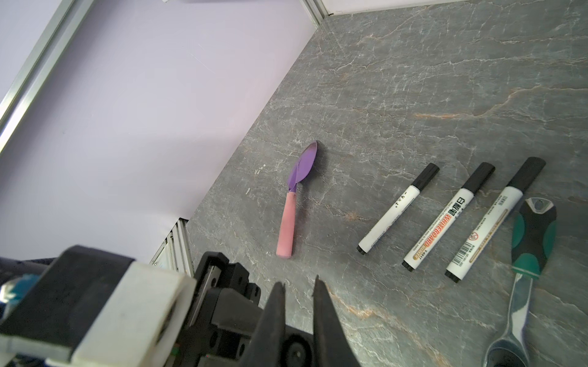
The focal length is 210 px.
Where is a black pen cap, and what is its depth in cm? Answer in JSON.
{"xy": [484, 170], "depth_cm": 21.9}
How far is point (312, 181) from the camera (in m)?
0.366
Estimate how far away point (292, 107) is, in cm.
49.2
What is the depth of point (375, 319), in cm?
23.3
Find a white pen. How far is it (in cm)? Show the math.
Position in the image: (366, 243)
Opposite edges: (359, 251), (436, 165)
Apparent span = √((436 - 359)² + (251 - 165)²) = 115 px
Actual span ≈ 13.6 cm
Depth = focal length × actual span / apparent span = 210 × 13.6 / 115 = 24.8 cm
